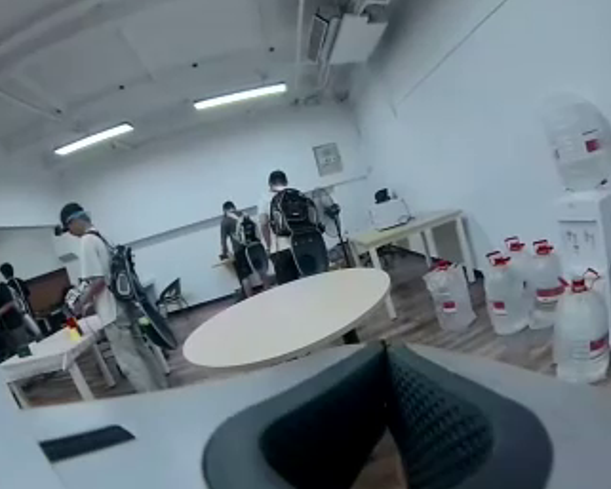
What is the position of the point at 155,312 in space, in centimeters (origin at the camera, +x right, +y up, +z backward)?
(-135.7, -62.5, -255.1)

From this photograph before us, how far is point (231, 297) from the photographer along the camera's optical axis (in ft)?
19.724

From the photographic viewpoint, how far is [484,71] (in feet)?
5.778

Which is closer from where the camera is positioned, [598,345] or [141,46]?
[598,345]

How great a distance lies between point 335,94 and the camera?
18.564ft

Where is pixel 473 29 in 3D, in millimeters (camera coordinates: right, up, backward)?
(1327, 1814, -1682)

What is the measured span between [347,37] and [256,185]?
351.4cm

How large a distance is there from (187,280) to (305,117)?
13.733ft

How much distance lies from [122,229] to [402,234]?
552.9 centimetres

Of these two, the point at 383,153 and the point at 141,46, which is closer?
the point at 141,46

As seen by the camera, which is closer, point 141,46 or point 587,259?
point 587,259

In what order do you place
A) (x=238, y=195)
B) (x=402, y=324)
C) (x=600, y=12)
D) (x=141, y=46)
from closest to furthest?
1. (x=600, y=12)
2. (x=402, y=324)
3. (x=141, y=46)
4. (x=238, y=195)

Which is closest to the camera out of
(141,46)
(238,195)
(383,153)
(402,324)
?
(402,324)

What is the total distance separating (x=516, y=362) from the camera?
1446mm

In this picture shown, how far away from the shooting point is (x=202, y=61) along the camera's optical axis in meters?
3.881

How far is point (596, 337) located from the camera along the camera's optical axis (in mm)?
918

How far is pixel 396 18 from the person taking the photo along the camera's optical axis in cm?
277.0

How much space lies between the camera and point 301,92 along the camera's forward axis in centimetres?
534.6

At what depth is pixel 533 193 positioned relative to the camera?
5.551ft

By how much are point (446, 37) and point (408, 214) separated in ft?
6.423

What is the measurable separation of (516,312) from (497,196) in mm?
1081

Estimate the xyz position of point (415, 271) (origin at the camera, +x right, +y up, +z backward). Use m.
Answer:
(1.605, -0.428, -3.998)

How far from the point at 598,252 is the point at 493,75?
5.266 ft
